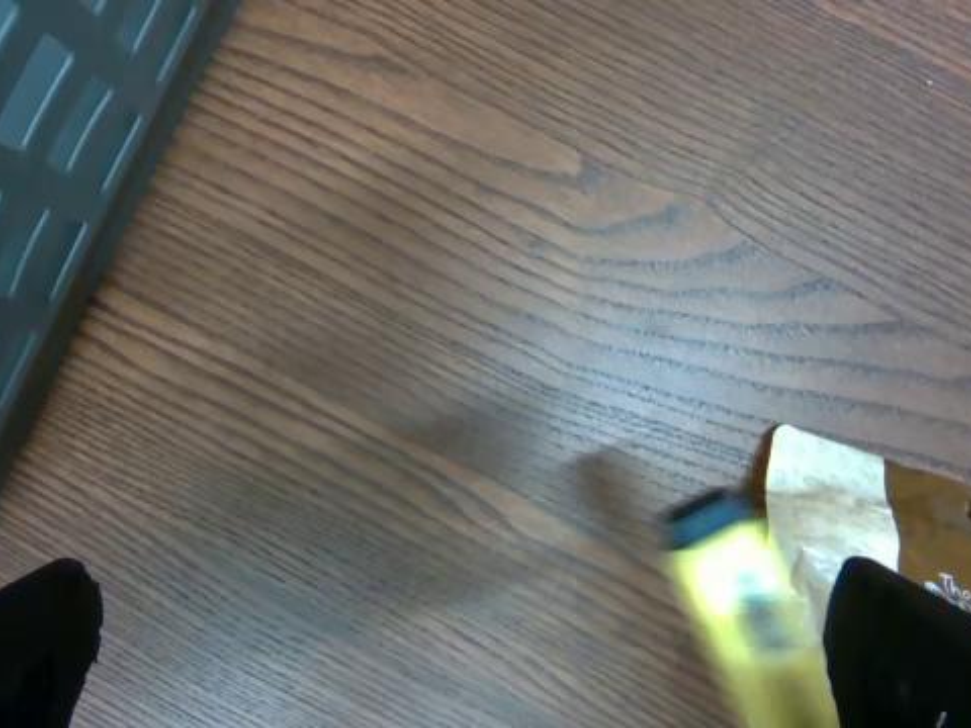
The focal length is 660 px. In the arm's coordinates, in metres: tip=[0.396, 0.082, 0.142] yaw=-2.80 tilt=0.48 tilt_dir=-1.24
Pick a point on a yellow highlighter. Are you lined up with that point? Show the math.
Yellow highlighter: at (759, 638)
Where the gripper would land: (444, 465)
Error right in the picture ≈ 0.117 m
Error up in the picture ≈ -0.062 m
Picture right, in the arm's axes = (cos(yaw), sin(yaw)) = (cos(-2.80), sin(-2.80)) = (-0.942, -0.335)
Picture up, in the arm's axes = (-sin(yaw), cos(yaw)) = (0.335, -0.942)
Move = error right × picture right + error up × picture up = 0.117 × (-0.942, -0.335) + (-0.062) × (0.335, -0.942) = (-0.131, 0.019) m
Target = tip + move = (0.396, 0.082) + (-0.131, 0.019) = (0.265, 0.101) m
Length of the move = √((-0.131)² + 0.019²) = 0.132 m
Lined up (within 0.02 m)? 0.132 ≥ 0.02, so no
